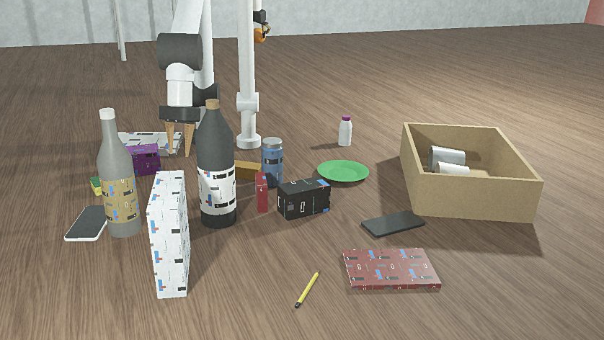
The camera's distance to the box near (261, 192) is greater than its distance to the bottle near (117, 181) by 6 inches.
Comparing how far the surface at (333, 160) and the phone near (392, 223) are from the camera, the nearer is the phone near (392, 223).
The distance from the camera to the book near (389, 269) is 39 inches.
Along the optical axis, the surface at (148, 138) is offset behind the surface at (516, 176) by 12 inches.
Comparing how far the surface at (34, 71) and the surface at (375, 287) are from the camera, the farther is the surface at (34, 71).
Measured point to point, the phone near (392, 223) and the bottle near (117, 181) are 26 inches apart.
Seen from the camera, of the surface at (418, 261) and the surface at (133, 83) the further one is the surface at (133, 83).
